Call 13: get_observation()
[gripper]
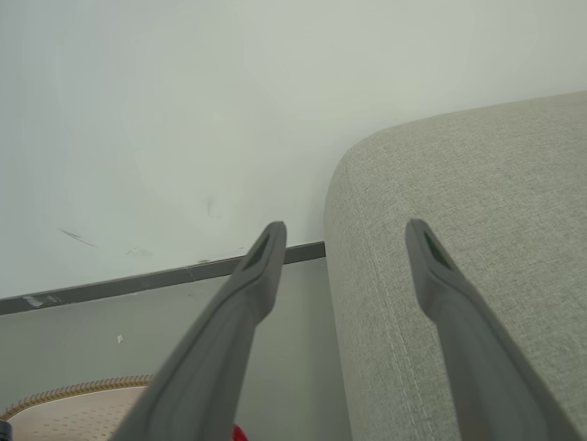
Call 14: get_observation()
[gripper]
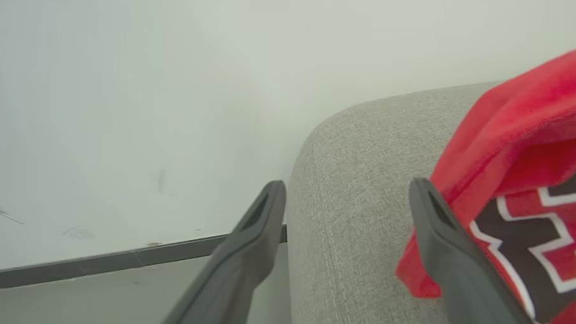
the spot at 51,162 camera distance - 475 millimeters
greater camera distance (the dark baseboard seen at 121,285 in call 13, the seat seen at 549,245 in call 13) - the dark baseboard
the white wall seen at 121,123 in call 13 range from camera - 443 millimeters
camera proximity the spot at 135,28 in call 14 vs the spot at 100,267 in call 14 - the spot at 135,28 in call 14
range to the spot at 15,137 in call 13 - 453 millimeters
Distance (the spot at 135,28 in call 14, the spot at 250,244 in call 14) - 372 millimeters
